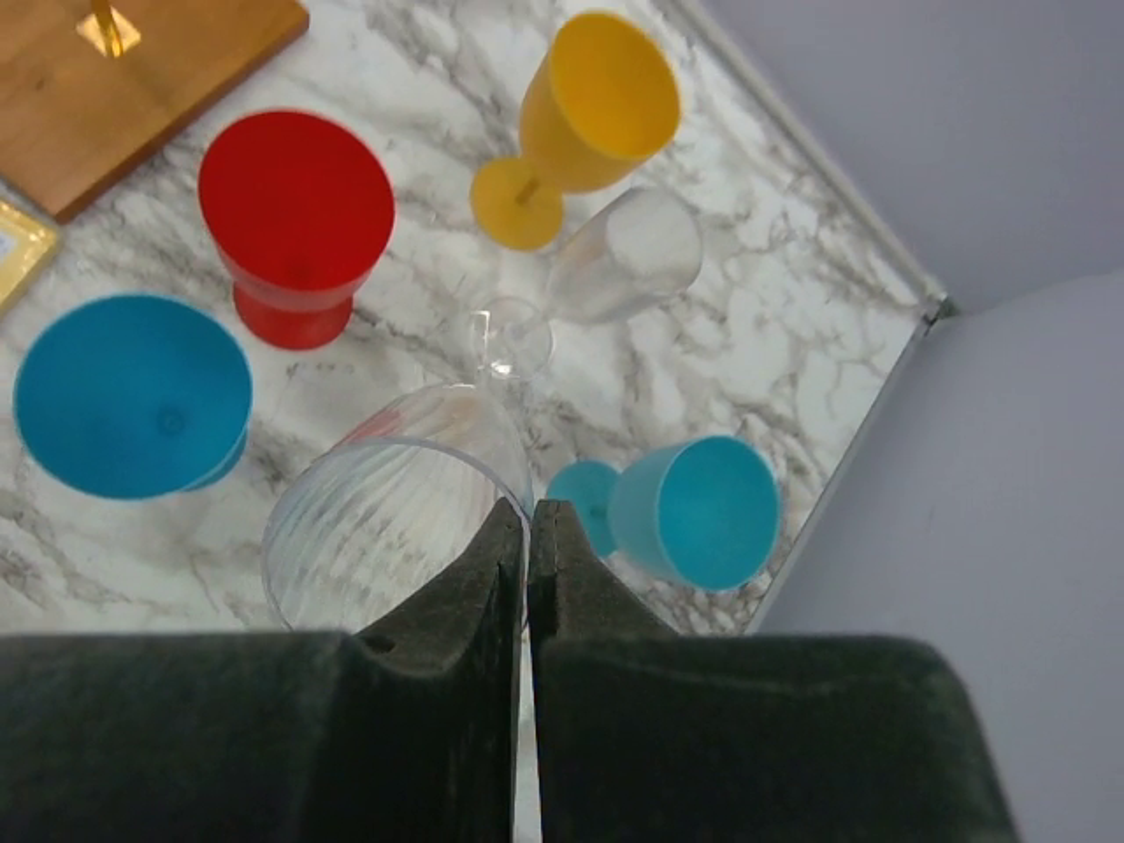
[request] How far should the jaws open to grab the yellow goblet at 599,113?
[reply] About 7.5 centimeters, judging by the image.
[request] How far into the scene is the yellow goblet at 599,113, counting from the camera?
[reply] Looks like 42.8 centimeters.
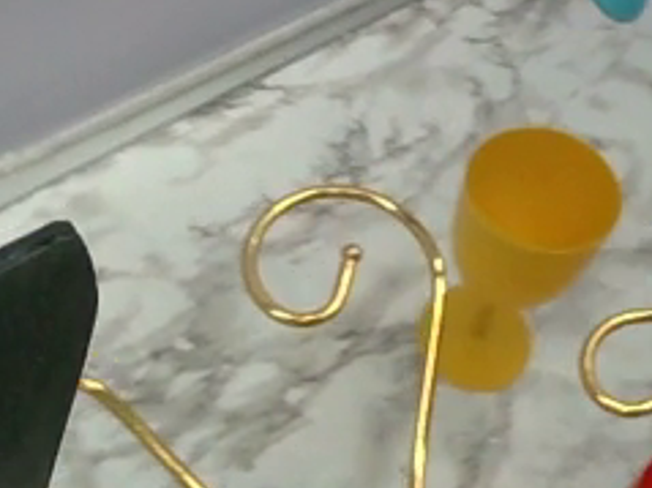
[request] How far into the scene is the yellow goblet at 538,211, counting from the camera?
[reply] Looks like 60.8 centimeters.
